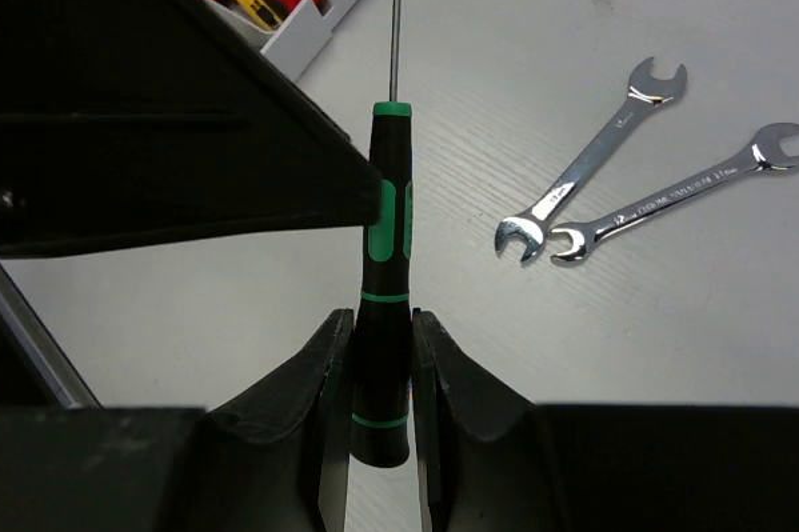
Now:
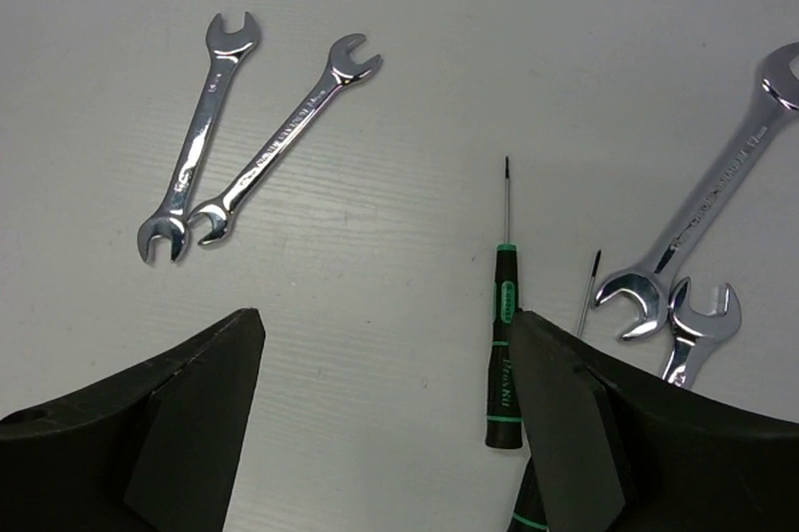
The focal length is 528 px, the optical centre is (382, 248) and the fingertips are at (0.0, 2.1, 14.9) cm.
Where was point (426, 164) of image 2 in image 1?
out of view
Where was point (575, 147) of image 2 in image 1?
out of view
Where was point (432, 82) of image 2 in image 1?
out of view
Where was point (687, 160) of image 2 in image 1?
out of view
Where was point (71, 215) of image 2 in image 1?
[445, 183]
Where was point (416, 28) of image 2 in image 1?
out of view
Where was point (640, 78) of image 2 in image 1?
out of view
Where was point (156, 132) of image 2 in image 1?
[547, 142]
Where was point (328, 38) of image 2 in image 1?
[761, 117]
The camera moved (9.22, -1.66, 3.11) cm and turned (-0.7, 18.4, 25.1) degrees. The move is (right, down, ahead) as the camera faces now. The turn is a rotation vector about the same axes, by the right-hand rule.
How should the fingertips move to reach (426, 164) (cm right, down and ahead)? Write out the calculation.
Same point in image 1: out of view, so can't triangulate
Estimated depth ≈ 28.2 cm
Right of the camera = (x - centre x) × depth / focal length = (426 - 382) × 28.2 / 528 = 2.4 cm
Down from the camera = (y - centre y) × depth / focal length = (164 - 248) × 28.2 / 528 = -4.5 cm
From the fingertips = (right, down, depth) - fingertips = (2.4, -4.5, 28.2) - (0.0, 2.1, 14.9) = (2.4, -6.6, 13.3) cm
If I closed now, would that point be between the fingertips? no
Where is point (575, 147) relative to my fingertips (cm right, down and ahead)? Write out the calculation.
Same point in image 1: out of view, so can't triangulate
Estimated depth ≈ 27.4 cm
Right of the camera = (x - centre x) × depth / focal length = (575 - 382) × 27.4 / 528 = 10.0 cm
Down from the camera = (y - centre y) × depth / focal length = (147 - 248) × 27.4 / 528 = -5.2 cm
From the fingertips = (right, down, depth) - fingertips = (10.0, -5.2, 27.4) - (0.0, 2.1, 14.9) = (10.0, -7.3, 12.5) cm
If I closed now, would that point be between the fingertips? no
